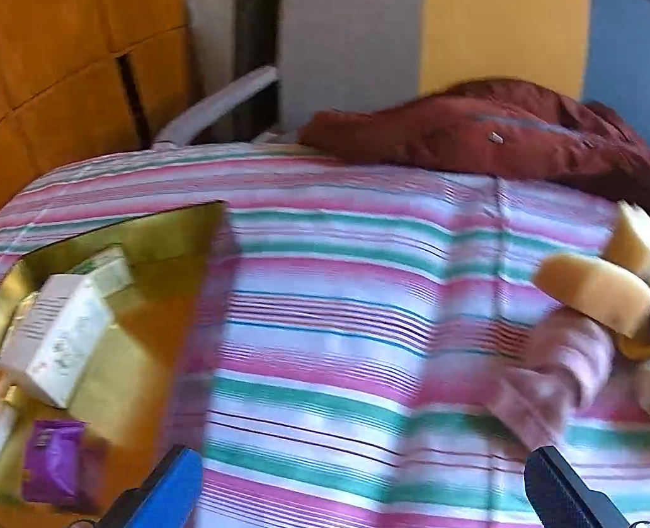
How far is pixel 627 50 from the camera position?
1.878 ft

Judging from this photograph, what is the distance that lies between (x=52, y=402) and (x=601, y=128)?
2.245 feet

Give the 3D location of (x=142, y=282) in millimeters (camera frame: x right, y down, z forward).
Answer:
(-168, 11, 330)

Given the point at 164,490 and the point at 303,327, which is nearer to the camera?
the point at 164,490

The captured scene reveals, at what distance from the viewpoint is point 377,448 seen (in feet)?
0.650

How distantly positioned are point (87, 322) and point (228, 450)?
0.537ft

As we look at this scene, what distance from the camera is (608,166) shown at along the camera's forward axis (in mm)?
337

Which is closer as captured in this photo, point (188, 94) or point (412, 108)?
point (412, 108)

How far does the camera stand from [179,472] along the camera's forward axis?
0.090 m

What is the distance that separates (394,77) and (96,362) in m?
0.851

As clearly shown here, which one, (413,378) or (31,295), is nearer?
(413,378)

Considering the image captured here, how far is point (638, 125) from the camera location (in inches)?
25.12

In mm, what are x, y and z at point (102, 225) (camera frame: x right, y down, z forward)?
(-277, -59, 428)

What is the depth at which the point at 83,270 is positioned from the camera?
0.310 meters

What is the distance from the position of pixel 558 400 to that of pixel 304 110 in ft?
3.159

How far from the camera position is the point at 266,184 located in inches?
16.45

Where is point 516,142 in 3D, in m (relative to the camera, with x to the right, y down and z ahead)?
(0.191, -0.134, 0.354)

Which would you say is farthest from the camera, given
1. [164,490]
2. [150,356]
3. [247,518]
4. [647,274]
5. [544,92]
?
[544,92]

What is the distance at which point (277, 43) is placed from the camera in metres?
0.929

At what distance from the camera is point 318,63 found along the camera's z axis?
89.9 cm

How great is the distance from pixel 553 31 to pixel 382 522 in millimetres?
936

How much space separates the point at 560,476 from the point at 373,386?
156 millimetres

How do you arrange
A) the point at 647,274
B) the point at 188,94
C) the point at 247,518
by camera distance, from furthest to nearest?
the point at 188,94, the point at 647,274, the point at 247,518
